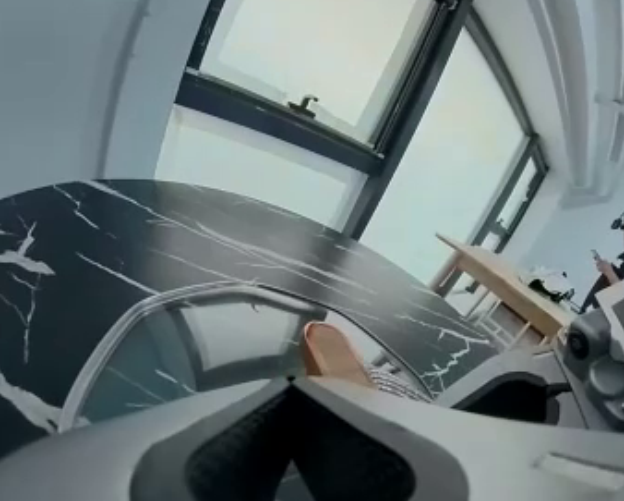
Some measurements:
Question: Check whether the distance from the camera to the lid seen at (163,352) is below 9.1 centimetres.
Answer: nope

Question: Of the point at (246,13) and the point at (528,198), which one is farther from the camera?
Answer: point at (528,198)

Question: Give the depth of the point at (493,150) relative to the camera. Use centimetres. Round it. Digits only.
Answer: 173

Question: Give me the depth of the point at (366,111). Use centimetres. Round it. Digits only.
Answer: 107

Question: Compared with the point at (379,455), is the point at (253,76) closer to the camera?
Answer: nope

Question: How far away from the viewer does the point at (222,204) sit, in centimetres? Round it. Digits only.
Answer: 50

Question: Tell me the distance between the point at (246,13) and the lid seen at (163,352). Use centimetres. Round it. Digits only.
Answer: 91

